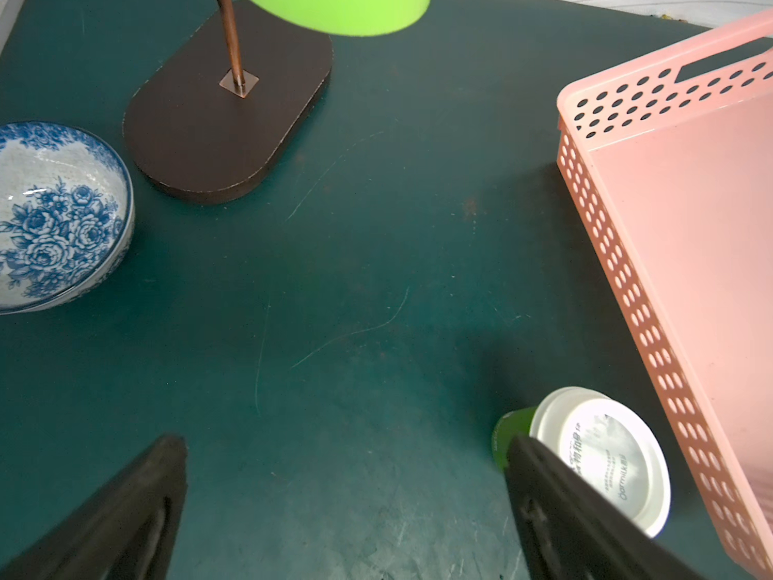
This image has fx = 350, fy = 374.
(1) Suppose the robot wants the basket at column 702, row 165 to leave its view as fast as possible. Should it rotate the camera left or right?
Solution: Left.
(2) Panning which way, right or left, would bring the blue-and-white bowl at column 14, row 228 through the centre of the view before it exits?
Solution: Left.
